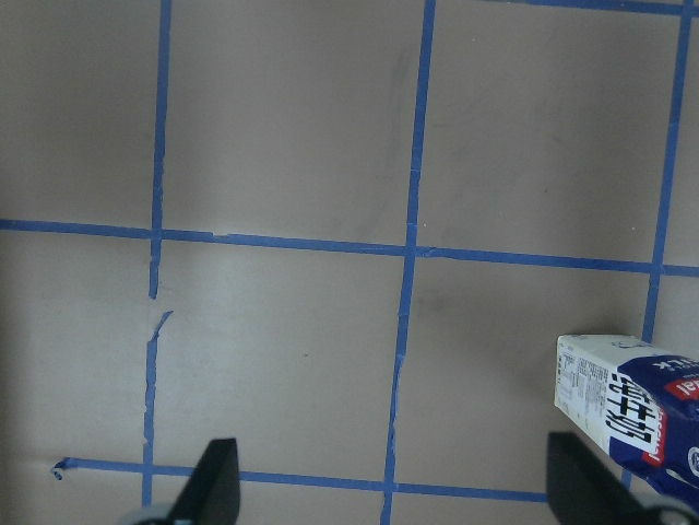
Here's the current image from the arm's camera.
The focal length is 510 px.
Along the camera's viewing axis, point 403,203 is 486mm out.
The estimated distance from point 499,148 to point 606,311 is 190mm.
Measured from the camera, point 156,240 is 492mm away.
